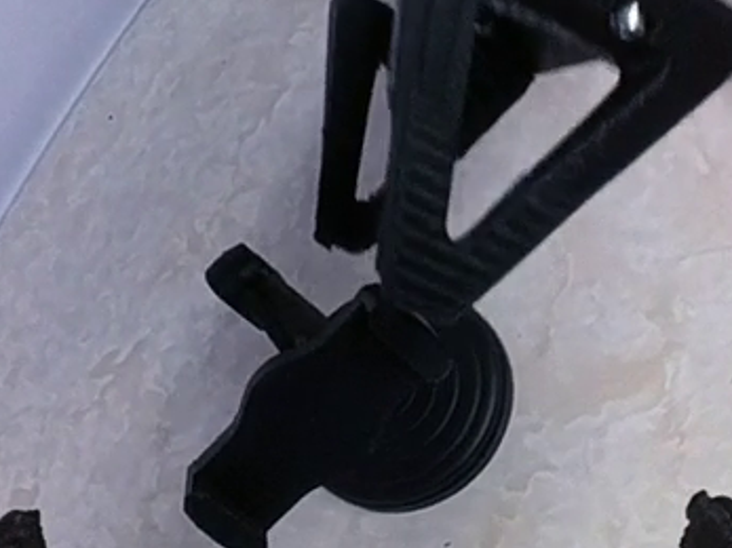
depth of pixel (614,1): 12 cm
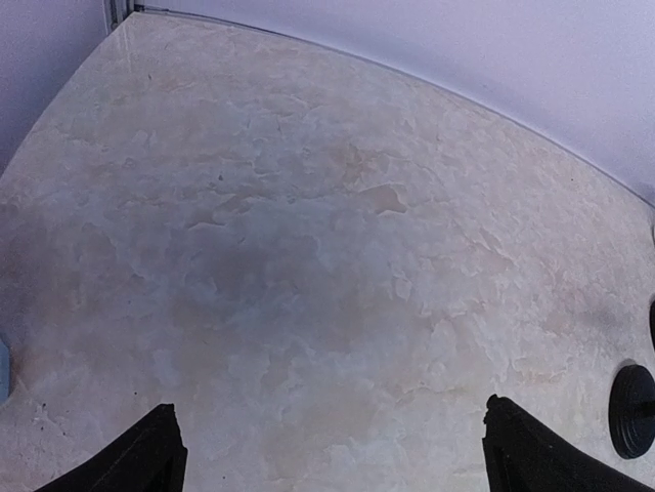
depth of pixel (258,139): 30 cm
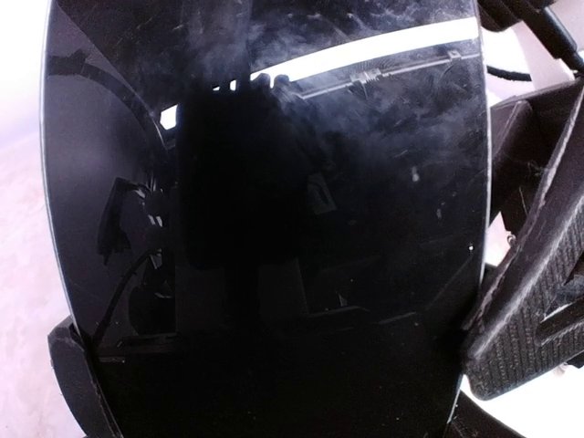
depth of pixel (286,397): 6 cm
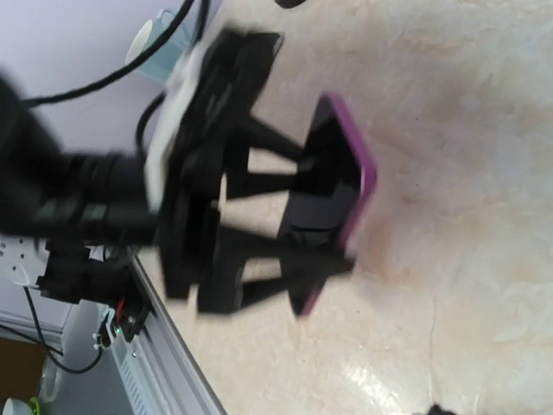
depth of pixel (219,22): 71 cm
